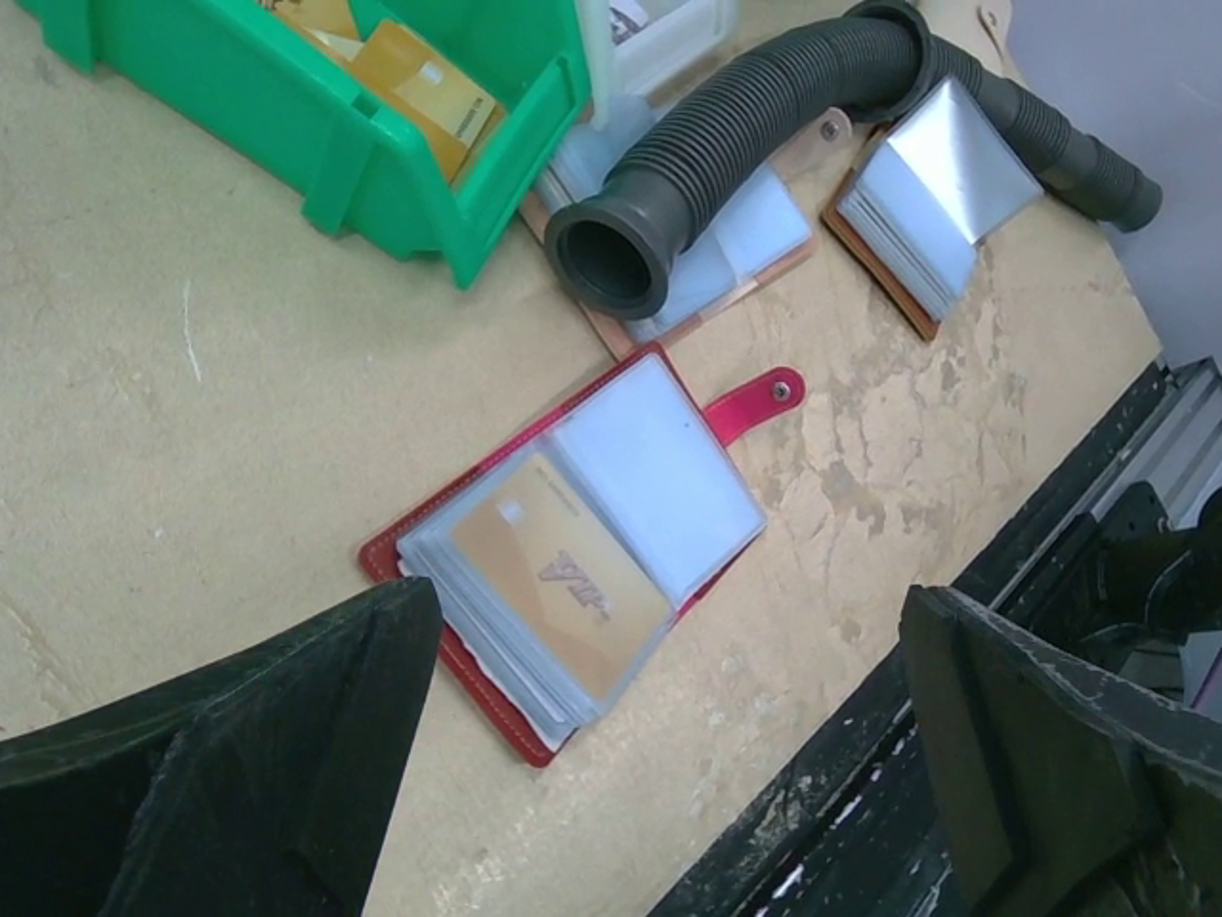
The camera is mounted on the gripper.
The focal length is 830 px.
<question>quick one: in the image, would the tan-orange credit card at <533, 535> go down or up to get to the card holder at <774, 392>?</question>
<answer>Up</answer>
<question>Imagine someone sliding the tan-orange credit card over to the card holder at <774, 392>. Right or left, in the image?</question>
<answer>Right</answer>
